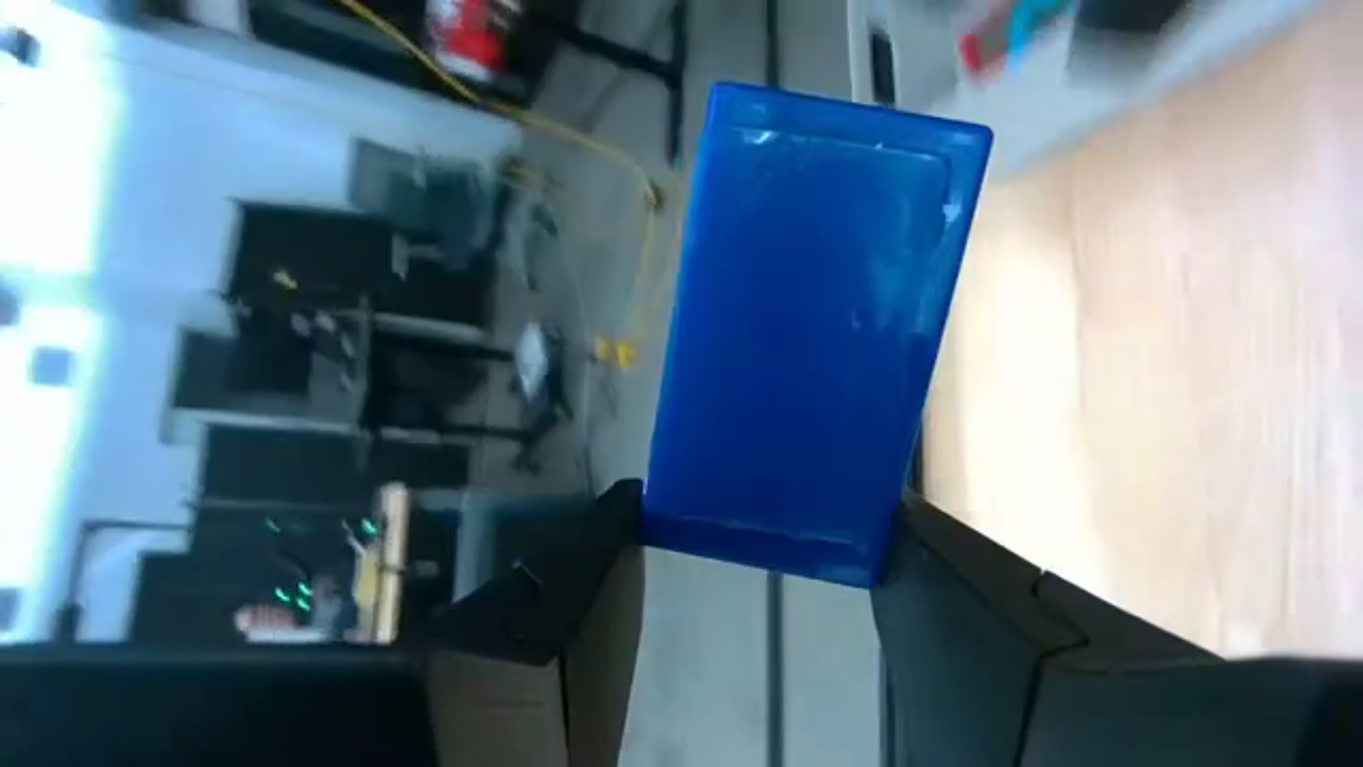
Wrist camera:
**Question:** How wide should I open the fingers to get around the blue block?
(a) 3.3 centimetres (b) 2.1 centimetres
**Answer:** a

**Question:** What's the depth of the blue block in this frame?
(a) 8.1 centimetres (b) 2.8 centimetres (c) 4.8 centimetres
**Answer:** a

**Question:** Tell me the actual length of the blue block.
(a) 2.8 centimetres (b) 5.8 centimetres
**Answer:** b

